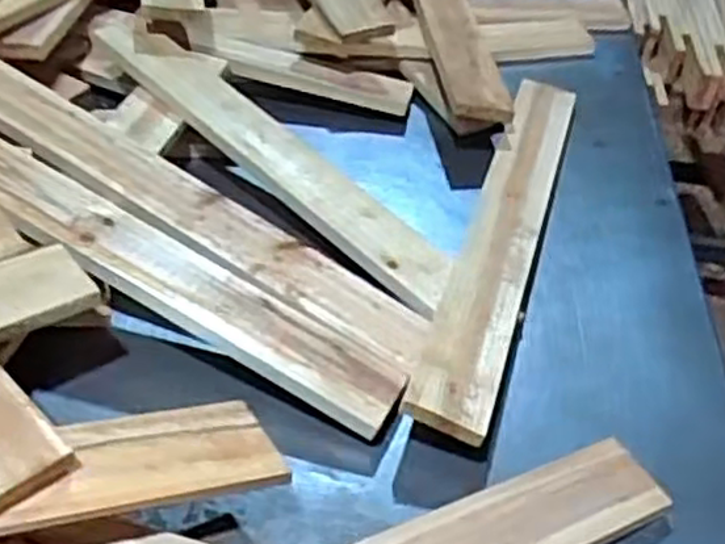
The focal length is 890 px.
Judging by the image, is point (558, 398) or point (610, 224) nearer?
point (558, 398)

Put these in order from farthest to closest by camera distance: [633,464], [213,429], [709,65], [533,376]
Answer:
[709,65], [533,376], [633,464], [213,429]

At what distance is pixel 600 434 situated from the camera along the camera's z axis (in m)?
0.643

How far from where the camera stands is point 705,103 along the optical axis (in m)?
1.355

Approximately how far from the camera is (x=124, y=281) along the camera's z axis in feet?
2.098

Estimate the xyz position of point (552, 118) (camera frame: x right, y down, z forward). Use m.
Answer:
(0.196, -0.158, 0.930)

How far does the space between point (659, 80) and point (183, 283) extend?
1017mm

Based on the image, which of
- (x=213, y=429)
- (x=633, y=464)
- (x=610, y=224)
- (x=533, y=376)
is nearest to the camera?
(x=213, y=429)

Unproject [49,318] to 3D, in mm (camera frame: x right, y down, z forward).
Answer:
(-209, 31, 588)

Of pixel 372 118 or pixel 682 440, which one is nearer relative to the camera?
pixel 682 440

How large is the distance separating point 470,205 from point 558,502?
12.88 inches

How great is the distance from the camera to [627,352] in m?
0.724

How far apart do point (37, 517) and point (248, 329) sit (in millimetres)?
206

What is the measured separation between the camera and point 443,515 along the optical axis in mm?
549

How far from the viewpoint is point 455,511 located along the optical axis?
1.811ft

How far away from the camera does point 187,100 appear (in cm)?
81.9

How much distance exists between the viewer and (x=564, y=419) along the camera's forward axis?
65.2 cm

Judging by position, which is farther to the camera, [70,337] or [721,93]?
[721,93]

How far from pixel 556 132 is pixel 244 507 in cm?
52.7

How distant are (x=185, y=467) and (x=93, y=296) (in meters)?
0.146

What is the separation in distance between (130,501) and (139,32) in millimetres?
525

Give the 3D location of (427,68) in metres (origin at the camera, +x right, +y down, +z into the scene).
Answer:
(0.070, -0.219, 0.967)

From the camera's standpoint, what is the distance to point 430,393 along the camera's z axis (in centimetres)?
60.7
